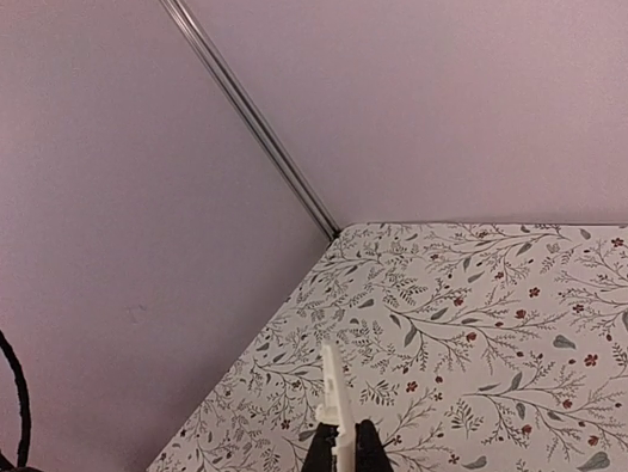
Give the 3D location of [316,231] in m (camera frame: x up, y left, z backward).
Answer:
(0.012, -0.007, -0.993)

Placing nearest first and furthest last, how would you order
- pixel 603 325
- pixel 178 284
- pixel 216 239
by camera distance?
pixel 603 325 → pixel 178 284 → pixel 216 239

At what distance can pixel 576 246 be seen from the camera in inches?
20.03

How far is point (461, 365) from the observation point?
1.601ft

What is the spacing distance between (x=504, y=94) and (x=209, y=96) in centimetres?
58.6

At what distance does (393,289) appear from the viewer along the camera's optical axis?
2.253ft

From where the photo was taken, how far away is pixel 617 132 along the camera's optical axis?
412mm

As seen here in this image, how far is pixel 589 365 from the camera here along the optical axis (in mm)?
373

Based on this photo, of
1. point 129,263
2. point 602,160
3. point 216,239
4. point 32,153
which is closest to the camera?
point 602,160

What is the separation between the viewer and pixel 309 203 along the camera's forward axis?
96.1 centimetres

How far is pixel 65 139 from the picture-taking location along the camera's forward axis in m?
0.628

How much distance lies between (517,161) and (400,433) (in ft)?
1.382

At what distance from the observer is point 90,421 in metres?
0.642

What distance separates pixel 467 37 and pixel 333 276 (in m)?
0.522

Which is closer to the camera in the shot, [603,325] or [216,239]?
[603,325]

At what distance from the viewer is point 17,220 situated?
1.890 feet

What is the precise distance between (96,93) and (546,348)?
0.832m

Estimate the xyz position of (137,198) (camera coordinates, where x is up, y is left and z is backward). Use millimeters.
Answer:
(68, 333, -721)

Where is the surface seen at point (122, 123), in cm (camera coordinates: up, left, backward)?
(20.9, 36.5, -69.6)

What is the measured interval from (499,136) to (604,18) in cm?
24.2

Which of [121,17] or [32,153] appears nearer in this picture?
[32,153]

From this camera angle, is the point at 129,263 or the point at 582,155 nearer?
the point at 582,155

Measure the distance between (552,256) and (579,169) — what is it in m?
0.134
